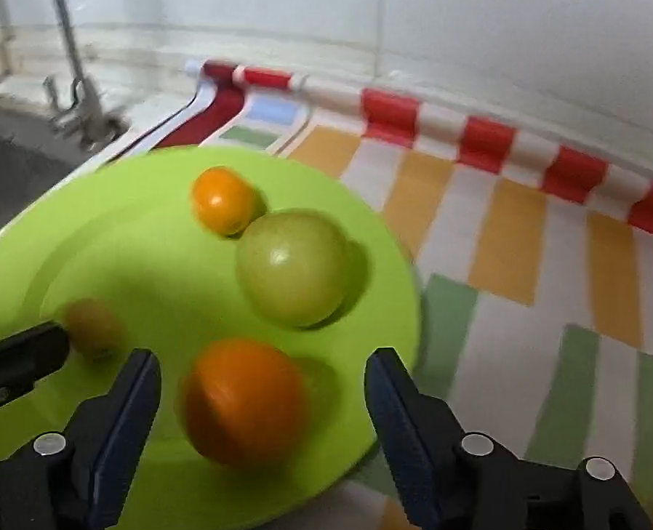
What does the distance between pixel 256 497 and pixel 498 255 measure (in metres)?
0.18

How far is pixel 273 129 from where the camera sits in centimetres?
32.7

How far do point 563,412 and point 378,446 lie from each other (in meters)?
0.09

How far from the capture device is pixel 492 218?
10.30 inches

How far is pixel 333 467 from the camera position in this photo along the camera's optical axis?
14.2 cm

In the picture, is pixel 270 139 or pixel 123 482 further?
pixel 270 139

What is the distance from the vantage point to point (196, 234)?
0.23 m

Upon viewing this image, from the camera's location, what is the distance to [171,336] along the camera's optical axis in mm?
190

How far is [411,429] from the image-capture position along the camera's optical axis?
0.09 m

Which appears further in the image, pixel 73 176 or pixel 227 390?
pixel 73 176

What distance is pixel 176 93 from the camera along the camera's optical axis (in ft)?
1.21

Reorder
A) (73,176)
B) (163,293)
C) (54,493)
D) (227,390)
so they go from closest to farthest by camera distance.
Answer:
1. (54,493)
2. (227,390)
3. (163,293)
4. (73,176)

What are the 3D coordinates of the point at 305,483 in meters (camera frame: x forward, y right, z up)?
(0.137, -0.005, -0.073)

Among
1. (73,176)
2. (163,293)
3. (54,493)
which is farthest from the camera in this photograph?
(73,176)

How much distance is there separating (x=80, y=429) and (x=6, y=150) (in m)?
0.41

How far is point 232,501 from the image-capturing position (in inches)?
5.20

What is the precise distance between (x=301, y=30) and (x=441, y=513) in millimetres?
324

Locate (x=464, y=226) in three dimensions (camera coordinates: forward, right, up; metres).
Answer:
(0.255, 0.082, 0.022)

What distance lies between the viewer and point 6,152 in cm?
34.4

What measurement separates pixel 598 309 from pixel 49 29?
589 mm

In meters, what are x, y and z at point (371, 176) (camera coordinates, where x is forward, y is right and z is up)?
(0.286, 0.030, 0.057)

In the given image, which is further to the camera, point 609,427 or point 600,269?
point 600,269

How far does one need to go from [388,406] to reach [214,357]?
5.8 centimetres
